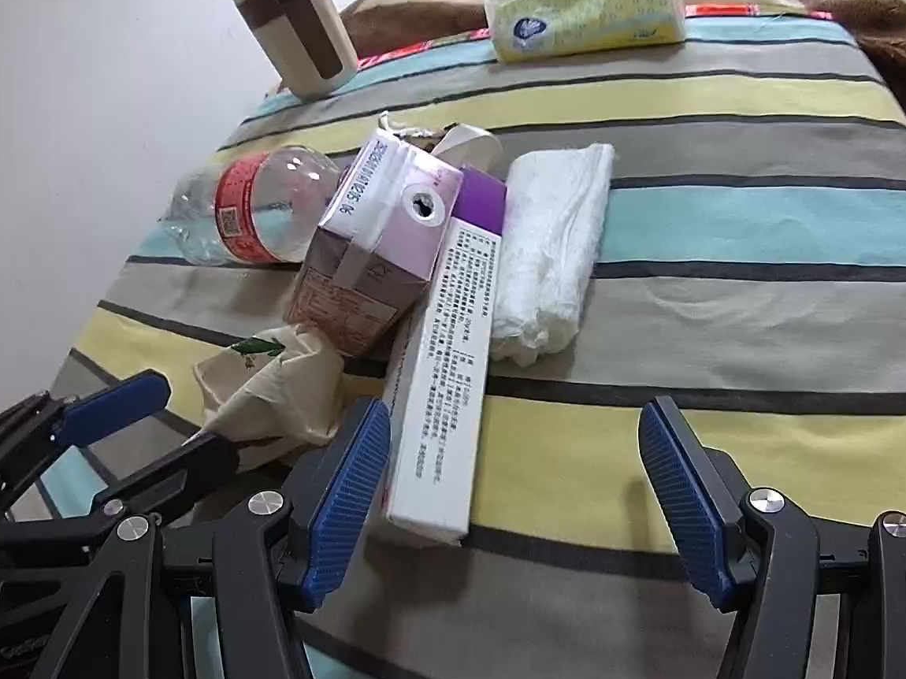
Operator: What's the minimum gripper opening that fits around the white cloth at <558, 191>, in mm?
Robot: ~33 millimeters
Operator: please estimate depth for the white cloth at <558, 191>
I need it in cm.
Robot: ~18.4 centimeters
